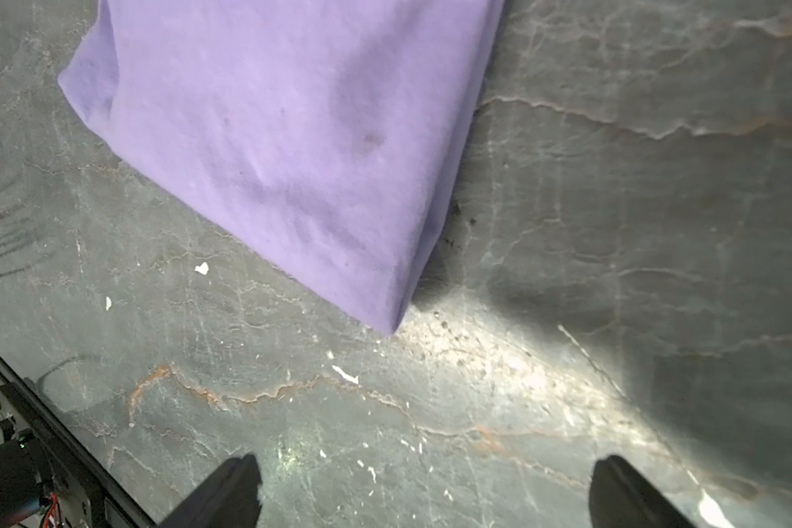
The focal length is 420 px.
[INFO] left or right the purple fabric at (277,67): left
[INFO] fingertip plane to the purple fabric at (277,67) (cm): 7
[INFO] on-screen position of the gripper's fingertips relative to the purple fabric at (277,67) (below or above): below
